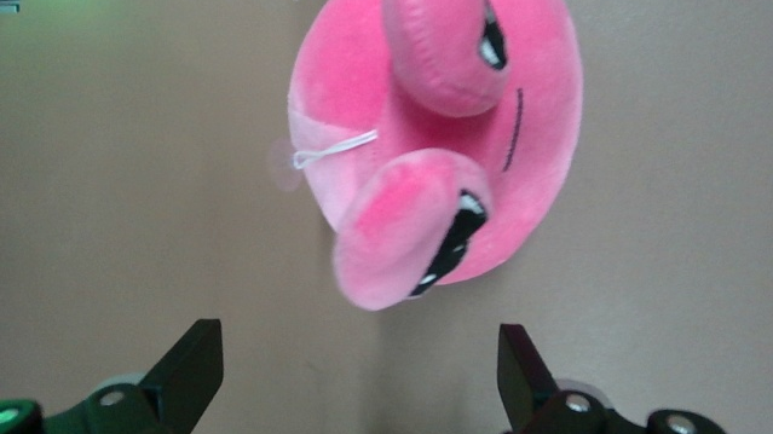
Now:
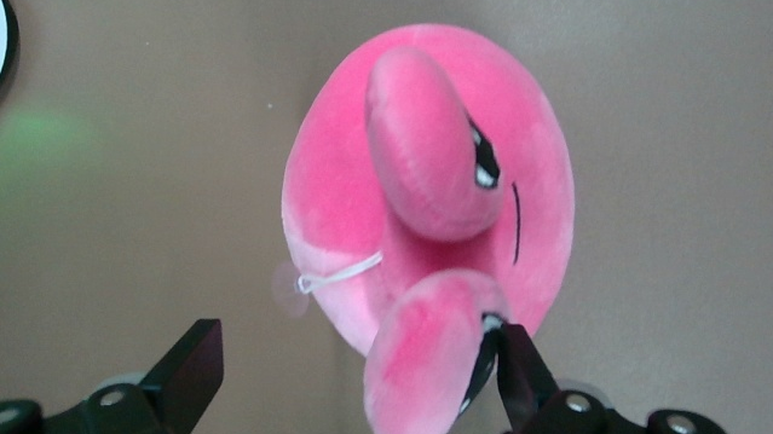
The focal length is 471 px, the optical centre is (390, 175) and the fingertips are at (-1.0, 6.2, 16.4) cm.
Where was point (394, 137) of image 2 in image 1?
out of view
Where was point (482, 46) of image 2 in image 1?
out of view
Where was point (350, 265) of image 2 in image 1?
[345, 139]
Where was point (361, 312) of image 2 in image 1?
[347, 189]
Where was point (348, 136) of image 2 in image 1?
[366, 14]
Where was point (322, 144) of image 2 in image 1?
[339, 22]
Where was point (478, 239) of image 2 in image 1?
[473, 132]
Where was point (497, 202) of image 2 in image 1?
[497, 85]
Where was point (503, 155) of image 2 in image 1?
[515, 54]
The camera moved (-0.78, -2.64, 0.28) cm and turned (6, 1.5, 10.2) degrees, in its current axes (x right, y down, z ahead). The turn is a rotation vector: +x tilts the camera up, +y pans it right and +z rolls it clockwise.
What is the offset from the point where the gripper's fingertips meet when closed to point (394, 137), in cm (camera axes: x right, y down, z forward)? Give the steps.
In image 1: out of view, so can't triangulate
Estimated depth ≈ 12.1 cm
Right of the camera = (x − centre x) × depth ÷ focal length = (394 − 390) × 12.1 ÷ 471 = 0.1 cm
Down from the camera = (y − centre y) × depth ÷ focal length = (137 − 175) × 12.1 ÷ 471 = -1.0 cm
Offset = (right, down, depth) − fingertips = (0.1, -1.0, 12.1) − (-1.0, 6.2, 16.4) = (1.1, -7.2, -4.3) cm
Between the fingers? no
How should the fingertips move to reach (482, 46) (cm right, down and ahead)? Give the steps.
In image 1: out of view, so can't triangulate
Estimated depth ≈ 23.8 cm
Right of the camera = (x − centre x) × depth ÷ focal length = (482 − 390) × 23.8 ÷ 471 = 4.6 cm
Down from the camera = (y − centre y) × depth ÷ focal length = (46 − 175) × 23.8 ÷ 471 = -6.5 cm
Offset = (right, down, depth) − fingertips = (4.6, -6.5, 23.8) − (-1.0, 6.2, 16.4) = (5.6, -12.7, 7.4) cm
Between the fingers? no
